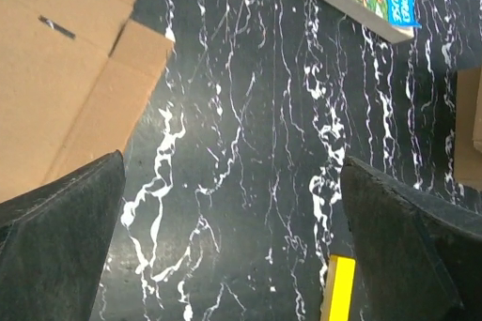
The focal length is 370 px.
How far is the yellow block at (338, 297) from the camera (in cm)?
44.1
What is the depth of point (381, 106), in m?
0.504
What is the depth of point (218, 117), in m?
0.373
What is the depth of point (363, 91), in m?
0.487
